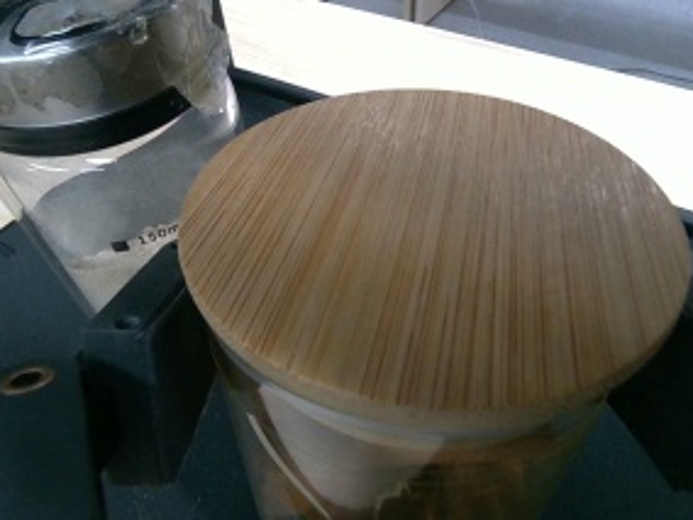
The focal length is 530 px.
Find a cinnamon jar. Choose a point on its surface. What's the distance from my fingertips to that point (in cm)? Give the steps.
Where the fingertips would meet: pixel (393, 269), depth: about 11.2 cm
Cinnamon jar: pixel (420, 338), depth: about 5.6 cm
Forward = object depth - fingertip depth = 5.6 - 11.2 = -5.6 cm
Right of the fingertips: about -0.2 cm
Down from the fingertips: about 0.3 cm
Distance = sqrt(forward^2 + right^2 + down^2) = sqrt((-5.6)^2 + (-0.2)^2 + 0.3^2) = 5.6 cm
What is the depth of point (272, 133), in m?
0.088
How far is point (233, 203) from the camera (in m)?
0.073
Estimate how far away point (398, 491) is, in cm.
6.1
